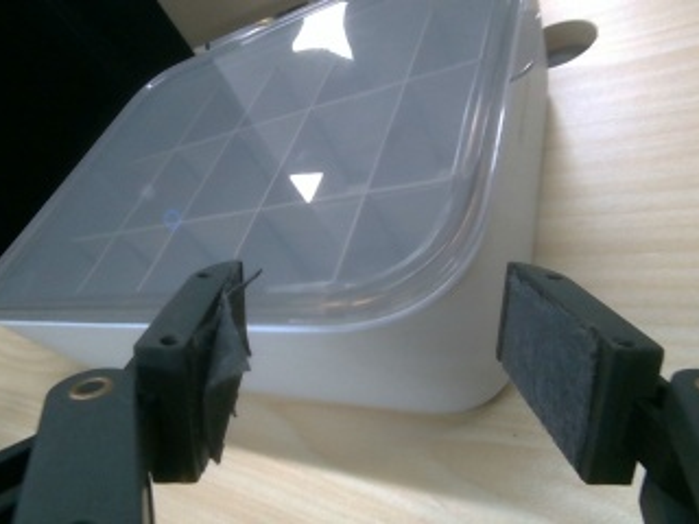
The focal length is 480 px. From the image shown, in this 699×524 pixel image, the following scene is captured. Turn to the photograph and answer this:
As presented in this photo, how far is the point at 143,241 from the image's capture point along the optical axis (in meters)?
0.273

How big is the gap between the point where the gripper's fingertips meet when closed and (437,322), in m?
0.035

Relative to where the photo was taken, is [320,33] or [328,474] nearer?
[328,474]

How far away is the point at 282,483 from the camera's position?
20.6 cm

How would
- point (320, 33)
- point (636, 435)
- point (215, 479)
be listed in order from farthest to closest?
point (320, 33)
point (215, 479)
point (636, 435)

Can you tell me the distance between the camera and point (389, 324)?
13.2 cm

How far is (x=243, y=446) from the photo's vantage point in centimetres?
22.7

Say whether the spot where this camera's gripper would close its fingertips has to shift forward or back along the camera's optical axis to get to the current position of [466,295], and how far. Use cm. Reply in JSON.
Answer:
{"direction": "forward", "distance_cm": 2.5}

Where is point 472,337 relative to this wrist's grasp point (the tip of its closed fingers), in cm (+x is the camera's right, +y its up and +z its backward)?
(3.5, -1.7, -4.0)

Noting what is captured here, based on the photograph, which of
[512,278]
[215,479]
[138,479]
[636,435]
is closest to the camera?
[138,479]

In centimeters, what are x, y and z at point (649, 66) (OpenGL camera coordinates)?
(16.0, 10.5, -25.9)

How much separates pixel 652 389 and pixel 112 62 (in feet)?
4.459

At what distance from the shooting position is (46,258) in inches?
11.43

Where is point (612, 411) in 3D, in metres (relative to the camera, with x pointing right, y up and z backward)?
(0.039, -0.022, -0.073)

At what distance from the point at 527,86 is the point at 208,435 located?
0.192 meters

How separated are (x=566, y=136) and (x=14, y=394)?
41.6cm

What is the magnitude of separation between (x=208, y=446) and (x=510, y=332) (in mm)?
63

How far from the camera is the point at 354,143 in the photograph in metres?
0.230

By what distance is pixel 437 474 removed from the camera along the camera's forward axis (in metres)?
0.181

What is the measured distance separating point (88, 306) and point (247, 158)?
0.391 ft

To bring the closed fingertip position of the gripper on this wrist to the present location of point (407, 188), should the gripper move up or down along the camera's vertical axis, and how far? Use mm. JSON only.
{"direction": "up", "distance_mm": 36}

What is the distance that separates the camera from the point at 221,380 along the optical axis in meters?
0.080

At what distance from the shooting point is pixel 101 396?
0.064m

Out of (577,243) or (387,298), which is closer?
(387,298)

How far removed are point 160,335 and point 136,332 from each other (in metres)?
0.136

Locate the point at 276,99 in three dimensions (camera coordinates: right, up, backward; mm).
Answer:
(-47, 103, -298)

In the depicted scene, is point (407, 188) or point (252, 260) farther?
point (252, 260)
